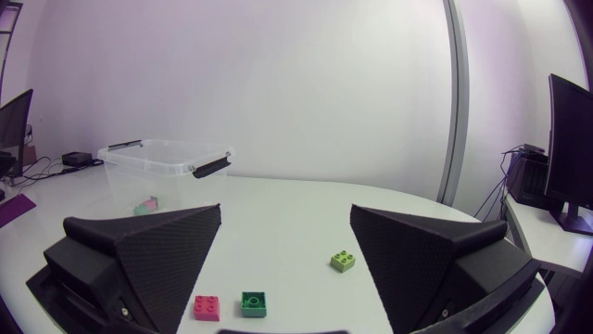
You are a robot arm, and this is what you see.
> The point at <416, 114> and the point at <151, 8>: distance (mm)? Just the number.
1278
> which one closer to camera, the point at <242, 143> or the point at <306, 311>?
point at <306, 311>
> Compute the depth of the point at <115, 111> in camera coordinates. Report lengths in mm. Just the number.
762
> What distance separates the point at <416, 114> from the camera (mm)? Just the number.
746
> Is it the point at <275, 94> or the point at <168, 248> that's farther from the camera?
point at <275, 94>
